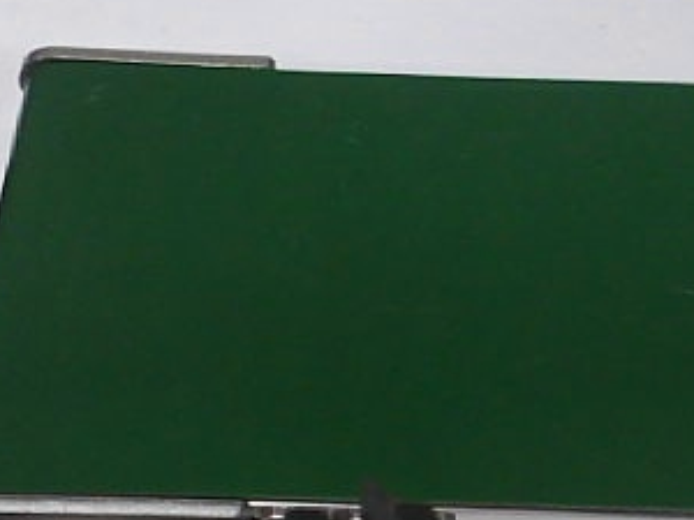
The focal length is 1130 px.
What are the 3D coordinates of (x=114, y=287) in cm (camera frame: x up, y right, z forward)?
(-0.8, -6.4, 31.5)

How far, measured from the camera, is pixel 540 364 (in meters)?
0.31

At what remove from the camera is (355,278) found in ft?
1.05

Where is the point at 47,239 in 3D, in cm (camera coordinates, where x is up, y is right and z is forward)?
(0.6, -8.5, 32.4)

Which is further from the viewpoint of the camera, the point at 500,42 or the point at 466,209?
the point at 500,42

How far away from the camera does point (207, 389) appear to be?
0.974 ft

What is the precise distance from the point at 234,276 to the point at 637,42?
9.62 inches

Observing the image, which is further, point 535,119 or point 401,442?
point 535,119

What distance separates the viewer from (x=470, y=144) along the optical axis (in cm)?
35.2

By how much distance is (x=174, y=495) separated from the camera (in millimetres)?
278

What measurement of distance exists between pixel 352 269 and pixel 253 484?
0.237 feet

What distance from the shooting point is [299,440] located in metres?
0.29

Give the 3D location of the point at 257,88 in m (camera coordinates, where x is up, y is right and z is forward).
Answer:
(0.054, -0.028, 0.361)

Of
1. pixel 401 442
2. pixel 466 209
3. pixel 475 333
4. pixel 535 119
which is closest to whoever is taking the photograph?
pixel 401 442

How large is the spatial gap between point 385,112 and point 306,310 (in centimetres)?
7.9

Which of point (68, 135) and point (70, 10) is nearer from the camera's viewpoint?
point (68, 135)

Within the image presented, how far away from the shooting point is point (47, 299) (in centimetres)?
31.2

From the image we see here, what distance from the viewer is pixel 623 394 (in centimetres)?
30.2

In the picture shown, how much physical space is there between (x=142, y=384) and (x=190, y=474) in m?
0.03

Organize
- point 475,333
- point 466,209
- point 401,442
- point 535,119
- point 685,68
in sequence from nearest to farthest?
point 401,442 → point 475,333 → point 466,209 → point 535,119 → point 685,68

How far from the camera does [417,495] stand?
282 millimetres

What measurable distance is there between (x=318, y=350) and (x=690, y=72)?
24.7cm

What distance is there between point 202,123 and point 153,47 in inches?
5.06
